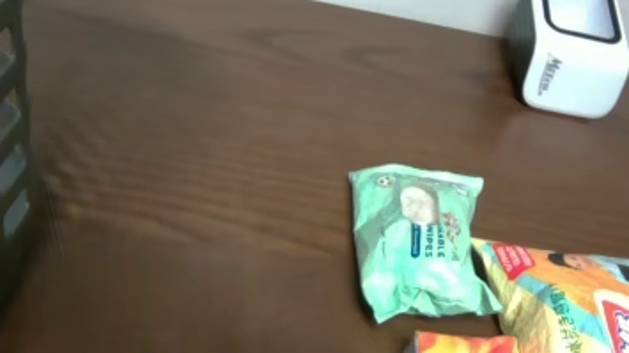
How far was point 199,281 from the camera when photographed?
0.941 ft

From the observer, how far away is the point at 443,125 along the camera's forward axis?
439mm

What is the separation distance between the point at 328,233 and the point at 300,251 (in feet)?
0.075

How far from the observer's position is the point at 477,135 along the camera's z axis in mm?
435

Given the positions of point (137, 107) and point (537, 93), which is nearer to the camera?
point (137, 107)

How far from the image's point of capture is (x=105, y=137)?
363mm

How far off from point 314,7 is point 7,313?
0.395m

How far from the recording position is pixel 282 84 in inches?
17.44

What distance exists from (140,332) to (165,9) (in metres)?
0.321

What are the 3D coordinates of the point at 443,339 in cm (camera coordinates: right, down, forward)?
(5.7, 7.2, 24.6)

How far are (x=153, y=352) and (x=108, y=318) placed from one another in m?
0.027

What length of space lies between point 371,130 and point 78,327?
0.770 feet

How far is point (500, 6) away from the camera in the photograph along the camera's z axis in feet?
1.873

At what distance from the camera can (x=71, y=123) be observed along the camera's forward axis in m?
0.368

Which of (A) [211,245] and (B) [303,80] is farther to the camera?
(B) [303,80]

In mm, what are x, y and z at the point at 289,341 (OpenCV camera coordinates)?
(-11, 77, 267)

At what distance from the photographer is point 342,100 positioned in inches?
17.34

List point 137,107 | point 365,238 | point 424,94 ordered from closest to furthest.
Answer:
1. point 365,238
2. point 137,107
3. point 424,94

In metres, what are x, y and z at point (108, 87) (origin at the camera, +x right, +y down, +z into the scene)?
(-0.132, -0.057, 0.403)

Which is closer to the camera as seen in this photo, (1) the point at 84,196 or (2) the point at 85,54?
(1) the point at 84,196

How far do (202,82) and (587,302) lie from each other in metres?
0.297

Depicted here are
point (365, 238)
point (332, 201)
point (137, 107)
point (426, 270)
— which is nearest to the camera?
point (426, 270)

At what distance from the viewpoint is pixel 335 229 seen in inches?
12.99
